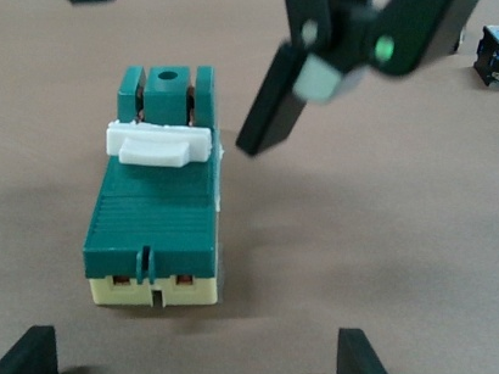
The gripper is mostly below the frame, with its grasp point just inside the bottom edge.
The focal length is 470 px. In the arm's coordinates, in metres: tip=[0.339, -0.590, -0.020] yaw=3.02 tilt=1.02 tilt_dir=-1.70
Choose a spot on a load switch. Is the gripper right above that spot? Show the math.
Load switch: at (158, 210)
Where the gripper would land: (198, 356)
Gap right in the image ≈ -0.013 m
Gap up in the image ≈ 0.032 m
Image right, in the arm's axes = (cos(yaw), sin(yaw)) = (cos(3.02), sin(3.02)) = (-0.993, 0.121)
Image up, in the arm's axes = (-sin(yaw), cos(yaw)) = (-0.121, -0.993)
Move = gap right · image right + gap up · image up = -0.013 · (-0.993, 0.121) + 0.032 · (-0.121, -0.993) = (0.009, -0.033) m
Target = tip + move = (0.339, -0.590) + (0.009, -0.033) = (0.348, -0.623) m
Distance to move = √(0.009² + (-0.033)²) = 0.034 m
Lined up (within 0.02 m)? 0.034 ≥ 0.02, so no
